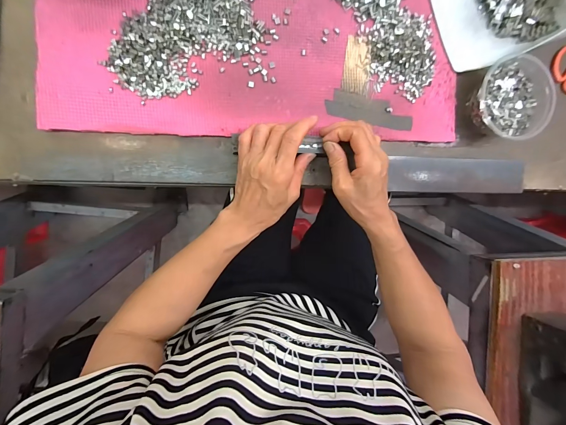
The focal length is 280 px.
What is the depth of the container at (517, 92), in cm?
38.4
